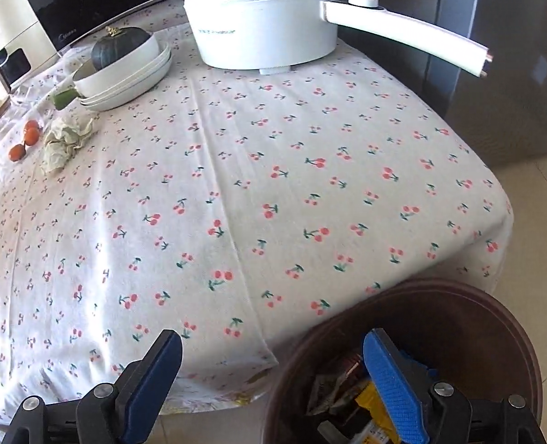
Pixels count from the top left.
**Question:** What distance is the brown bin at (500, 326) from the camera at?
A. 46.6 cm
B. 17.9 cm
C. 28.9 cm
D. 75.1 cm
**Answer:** B. 17.9 cm

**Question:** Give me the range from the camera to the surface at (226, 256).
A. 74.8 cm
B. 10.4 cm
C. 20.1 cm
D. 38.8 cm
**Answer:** C. 20.1 cm

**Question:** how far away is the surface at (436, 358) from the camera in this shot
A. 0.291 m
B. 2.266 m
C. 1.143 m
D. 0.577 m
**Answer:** A. 0.291 m

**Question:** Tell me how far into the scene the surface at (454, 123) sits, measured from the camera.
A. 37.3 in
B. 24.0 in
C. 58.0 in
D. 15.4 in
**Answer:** D. 15.4 in

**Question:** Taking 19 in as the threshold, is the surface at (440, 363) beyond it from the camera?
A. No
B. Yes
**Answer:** A. No

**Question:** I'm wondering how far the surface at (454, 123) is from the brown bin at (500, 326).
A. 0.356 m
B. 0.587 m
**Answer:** A. 0.356 m

